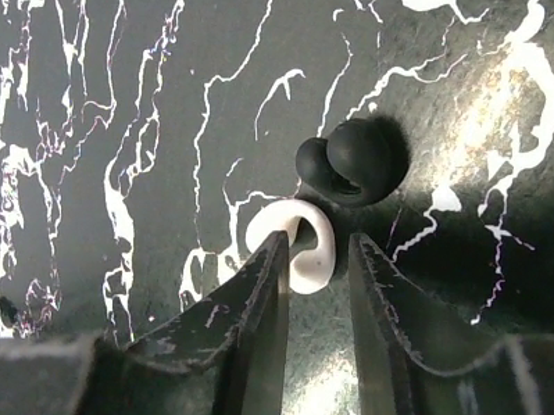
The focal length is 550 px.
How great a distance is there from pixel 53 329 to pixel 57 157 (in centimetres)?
9.1

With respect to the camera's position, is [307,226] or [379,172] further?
[307,226]

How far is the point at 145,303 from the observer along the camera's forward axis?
8.93 inches

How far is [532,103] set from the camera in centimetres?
11.4

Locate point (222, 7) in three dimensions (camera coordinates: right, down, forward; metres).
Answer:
(-0.017, -0.063, 0.168)

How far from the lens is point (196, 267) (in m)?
0.20

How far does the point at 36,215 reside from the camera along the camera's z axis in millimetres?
272

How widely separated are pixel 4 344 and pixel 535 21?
0.377 feet

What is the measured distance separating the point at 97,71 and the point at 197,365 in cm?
18.1

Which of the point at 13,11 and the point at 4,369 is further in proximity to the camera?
the point at 13,11

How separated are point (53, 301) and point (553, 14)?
0.25 metres

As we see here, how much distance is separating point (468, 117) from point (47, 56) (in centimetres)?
18.9

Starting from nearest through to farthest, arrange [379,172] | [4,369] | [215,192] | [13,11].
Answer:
[4,369] < [379,172] < [215,192] < [13,11]

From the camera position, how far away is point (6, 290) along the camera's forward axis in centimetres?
31.2

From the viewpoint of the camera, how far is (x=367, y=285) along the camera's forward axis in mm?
108

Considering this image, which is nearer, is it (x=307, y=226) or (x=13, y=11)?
(x=307, y=226)

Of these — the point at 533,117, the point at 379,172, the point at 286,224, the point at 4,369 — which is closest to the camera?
the point at 4,369

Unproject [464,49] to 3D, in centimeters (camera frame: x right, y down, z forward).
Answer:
(4.4, -3.7, 12.2)

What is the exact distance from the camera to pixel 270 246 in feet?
0.43

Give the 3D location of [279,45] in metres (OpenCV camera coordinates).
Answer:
(0.001, -0.047, 0.156)

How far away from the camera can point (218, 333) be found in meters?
0.08

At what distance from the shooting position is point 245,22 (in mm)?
163
